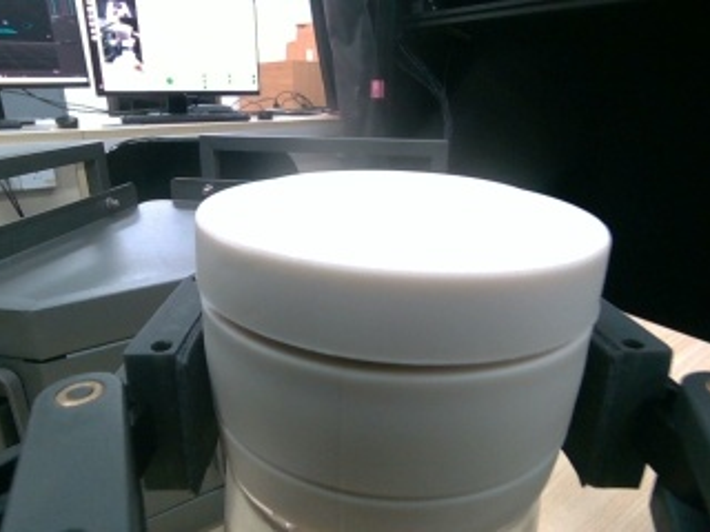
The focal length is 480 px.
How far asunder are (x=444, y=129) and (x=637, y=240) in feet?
2.206

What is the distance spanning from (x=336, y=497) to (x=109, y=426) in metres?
0.032

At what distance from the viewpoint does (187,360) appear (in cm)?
7.2

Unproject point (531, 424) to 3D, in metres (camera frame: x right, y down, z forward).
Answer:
(0.024, 0.022, 0.067)

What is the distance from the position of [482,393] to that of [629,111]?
1.372m

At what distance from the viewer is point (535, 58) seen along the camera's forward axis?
1.346m

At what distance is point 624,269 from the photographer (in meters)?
1.312

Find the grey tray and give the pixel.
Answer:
(25, 289)

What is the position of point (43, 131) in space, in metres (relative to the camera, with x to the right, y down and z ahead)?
(-0.880, -0.379, 1.307)

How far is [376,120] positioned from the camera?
5.173 ft

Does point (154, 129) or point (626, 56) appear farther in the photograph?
point (154, 129)

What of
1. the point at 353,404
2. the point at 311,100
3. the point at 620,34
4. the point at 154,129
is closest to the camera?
the point at 353,404

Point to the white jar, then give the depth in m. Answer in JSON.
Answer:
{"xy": [398, 333], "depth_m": 0.057}

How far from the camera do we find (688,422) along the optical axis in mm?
66

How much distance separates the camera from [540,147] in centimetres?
140.8

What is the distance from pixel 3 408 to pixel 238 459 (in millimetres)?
144

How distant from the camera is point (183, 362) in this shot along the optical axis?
0.234 ft

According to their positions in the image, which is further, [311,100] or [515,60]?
[311,100]

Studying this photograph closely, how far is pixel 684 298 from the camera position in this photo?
122.1cm
